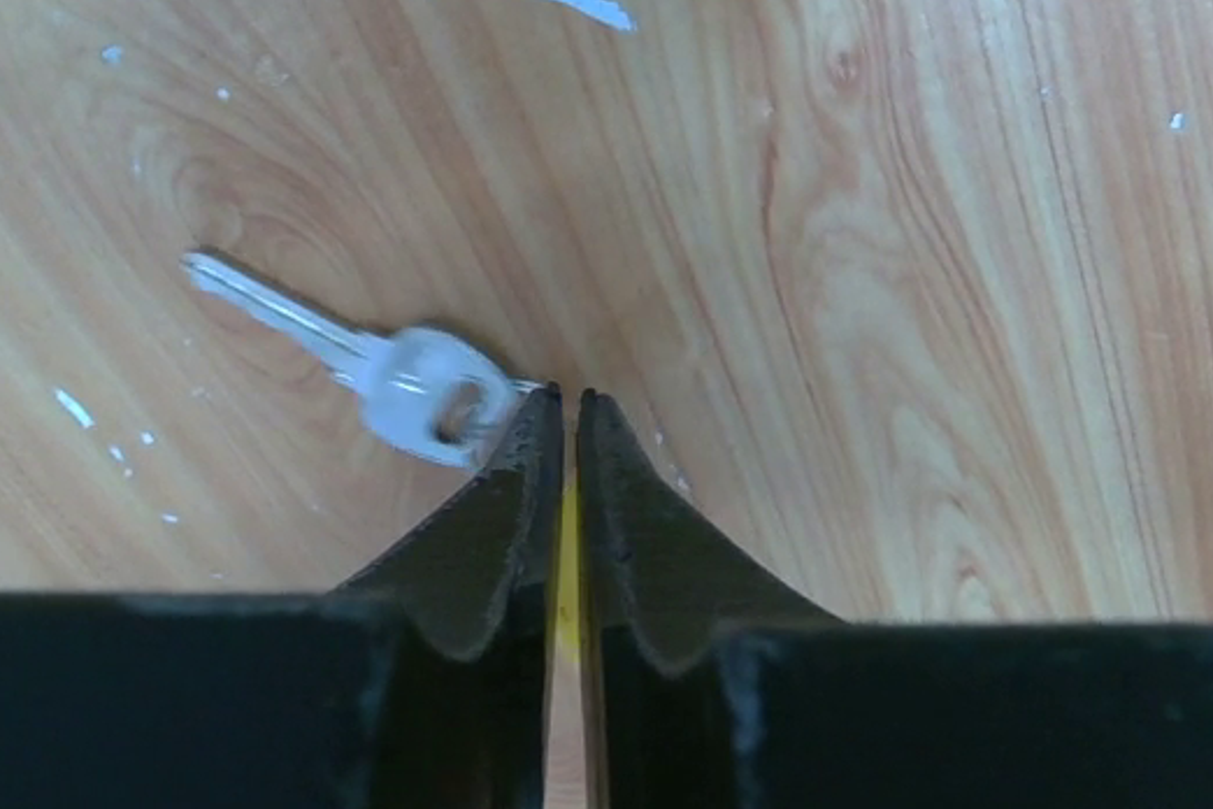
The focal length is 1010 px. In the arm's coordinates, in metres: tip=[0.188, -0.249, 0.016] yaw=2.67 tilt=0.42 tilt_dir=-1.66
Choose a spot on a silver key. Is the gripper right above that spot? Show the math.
Silver key: at (435, 391)
Spot straight below the gripper: (579, 382)
Gap right in the picture ≈ -0.023 m
Gap up in the picture ≈ -0.004 m
Picture right, in the arm's axes = (cos(yaw), sin(yaw)) = (cos(2.67), sin(2.67)) = (-0.891, 0.454)
Picture up, in the arm's axes = (-sin(yaw), cos(yaw)) = (-0.454, -0.891)
Move = gap right · picture right + gap up · picture up = -0.023 · (-0.891, 0.454) + (-0.004) · (-0.454, -0.891) = (0.022, -0.007) m
Goal = tip + move = (0.188, -0.249) + (0.022, -0.007) = (0.210, -0.256) m
Distance to move = √(0.022² + (-0.007)²) = 0.023 m
Lined up (within 0.02 m)? 0.023 ≥ 0.02, so no
